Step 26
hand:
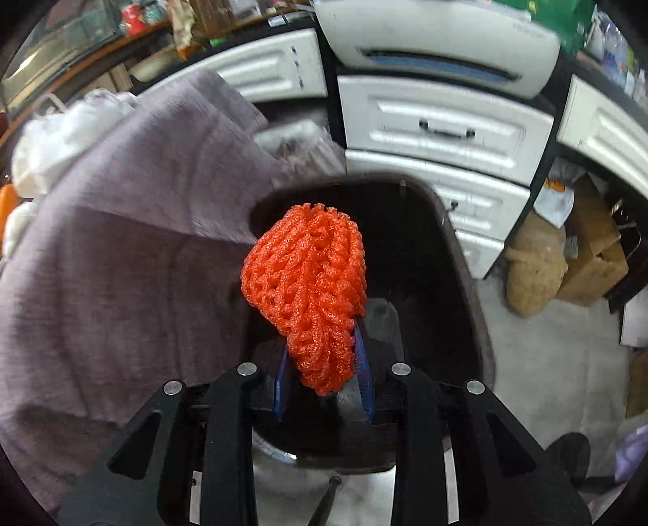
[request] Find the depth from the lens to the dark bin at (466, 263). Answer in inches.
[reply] In this image, the depth of the dark bin at (466, 263) is roughly 7.9 inches.
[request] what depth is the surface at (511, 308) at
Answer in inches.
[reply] Along the camera's viewing axis, the surface at (511, 308) is 26.0 inches out.
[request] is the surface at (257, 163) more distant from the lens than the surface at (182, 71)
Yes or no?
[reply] no
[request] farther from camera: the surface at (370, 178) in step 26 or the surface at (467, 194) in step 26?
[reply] Out of the surface at (370, 178) in step 26 and the surface at (467, 194) in step 26, the one further from the camera is the surface at (467, 194) in step 26.
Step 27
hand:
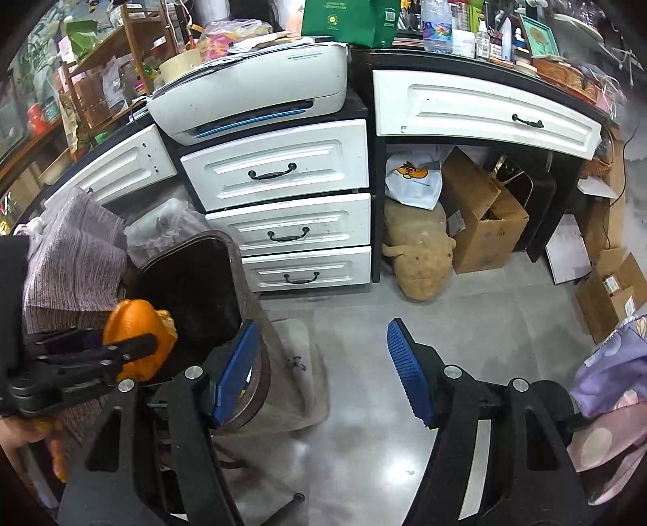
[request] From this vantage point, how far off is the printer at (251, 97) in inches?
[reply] Relative to the camera, the printer at (251, 97) sits at a depth of 14.4 inches.
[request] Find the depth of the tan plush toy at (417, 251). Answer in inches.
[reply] The depth of the tan plush toy at (417, 251) is 28.0 inches.
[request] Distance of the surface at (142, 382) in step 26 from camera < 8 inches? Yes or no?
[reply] yes
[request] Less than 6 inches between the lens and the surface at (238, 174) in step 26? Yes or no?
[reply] no
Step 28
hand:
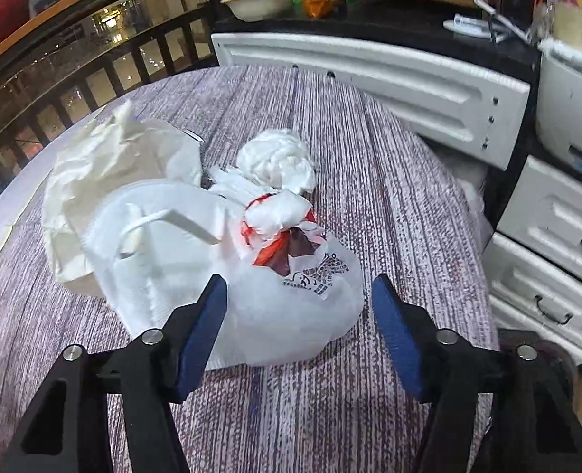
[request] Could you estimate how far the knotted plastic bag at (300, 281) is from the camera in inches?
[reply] Along the camera's viewing axis, the knotted plastic bag at (300, 281) is 4.6 inches out.
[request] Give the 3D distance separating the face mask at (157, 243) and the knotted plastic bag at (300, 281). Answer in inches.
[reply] A straight line from the face mask at (157, 243) to the knotted plastic bag at (300, 281) would be 2.5 inches long.
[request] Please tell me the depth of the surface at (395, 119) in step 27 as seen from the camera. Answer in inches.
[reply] The surface at (395, 119) in step 27 lies at roughly 17.1 inches from the camera.
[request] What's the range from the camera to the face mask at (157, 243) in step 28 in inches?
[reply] The z-distance from the camera to the face mask at (157, 243) in step 28 is 4.6 inches.
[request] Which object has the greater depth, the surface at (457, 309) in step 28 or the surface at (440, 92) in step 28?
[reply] Comparing the surface at (440, 92) in step 28 and the surface at (457, 309) in step 28, the more distant object is the surface at (440, 92) in step 28.
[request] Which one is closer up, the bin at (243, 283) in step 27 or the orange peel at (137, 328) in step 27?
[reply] Comparing the bin at (243, 283) in step 27 and the orange peel at (137, 328) in step 27, the smaller distance from the camera belongs to the orange peel.
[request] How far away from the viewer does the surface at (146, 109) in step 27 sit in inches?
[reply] The depth of the surface at (146, 109) in step 27 is 17.8 inches.
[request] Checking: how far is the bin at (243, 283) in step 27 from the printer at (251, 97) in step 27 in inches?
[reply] Measured in 3D, the distance from the bin at (243, 283) in step 27 to the printer at (251, 97) in step 27 is 13.2 inches.
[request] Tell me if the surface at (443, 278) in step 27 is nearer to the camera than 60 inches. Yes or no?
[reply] yes
